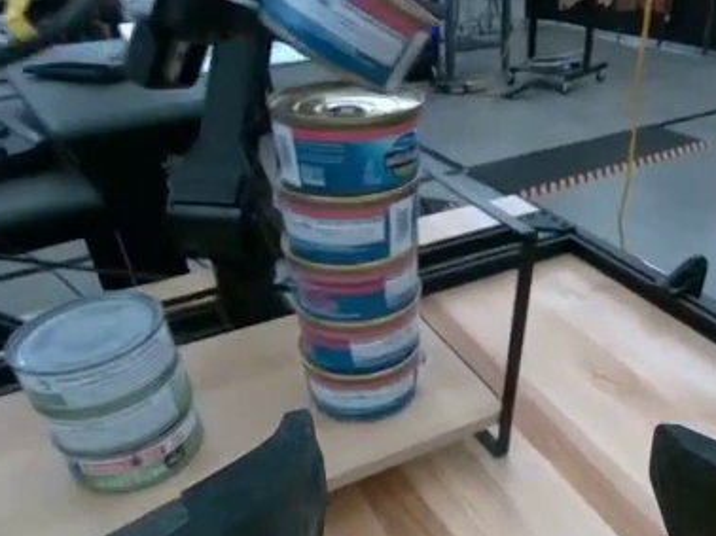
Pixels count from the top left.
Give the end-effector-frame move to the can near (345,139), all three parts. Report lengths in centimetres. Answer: left 6.0; up 4.4; forward 23.6
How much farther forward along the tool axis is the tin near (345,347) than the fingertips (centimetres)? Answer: 26.7
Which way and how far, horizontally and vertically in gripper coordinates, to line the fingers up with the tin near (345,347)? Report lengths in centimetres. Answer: left 7.1; down 8.2
